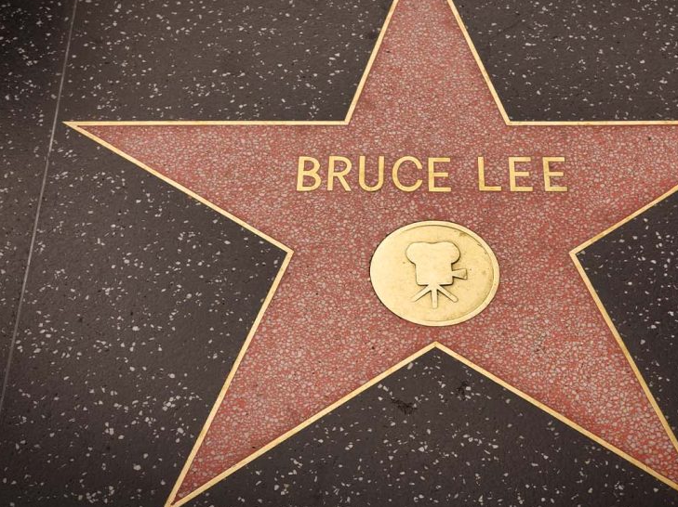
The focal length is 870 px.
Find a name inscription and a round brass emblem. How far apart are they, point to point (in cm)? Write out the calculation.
Name inscription: at (426, 174), depth ≈ 108.3 cm
Round brass emblem: at (434, 273), depth ≈ 102.6 cm
Offset in the image plane ≈ 12.0 cm
Depth offset = 108.3 - 102.6 = 5.7 cm
Straight-line distance = √(offset in the image plane² + depth offset²) = √(12.0² + 5.7²) = 13.3 cm
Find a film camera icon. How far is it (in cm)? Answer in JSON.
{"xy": [434, 269], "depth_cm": 102.7}
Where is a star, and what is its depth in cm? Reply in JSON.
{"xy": [347, 230], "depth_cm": 105.3}
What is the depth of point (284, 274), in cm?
103.3
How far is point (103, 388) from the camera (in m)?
0.995
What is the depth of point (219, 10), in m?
1.165
